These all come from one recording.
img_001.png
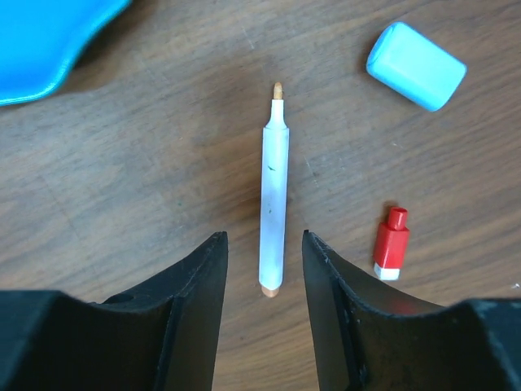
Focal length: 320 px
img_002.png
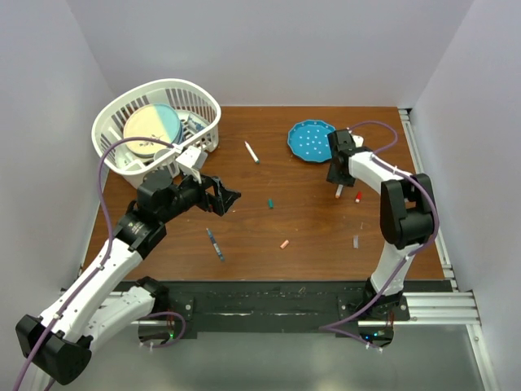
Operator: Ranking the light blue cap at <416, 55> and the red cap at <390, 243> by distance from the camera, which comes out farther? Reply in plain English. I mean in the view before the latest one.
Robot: Between the light blue cap at <416, 55> and the red cap at <390, 243>, the one lying at greater depth is the red cap.
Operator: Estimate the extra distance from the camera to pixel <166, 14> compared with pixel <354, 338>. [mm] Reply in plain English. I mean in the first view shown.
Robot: Relative to the camera, pixel <166, 14> is deeper than pixel <354, 338> by 80 mm.
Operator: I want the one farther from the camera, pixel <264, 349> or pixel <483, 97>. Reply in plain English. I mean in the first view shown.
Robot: When pixel <264, 349> and pixel <483, 97> are compared by camera distance, the farther is pixel <264, 349>.
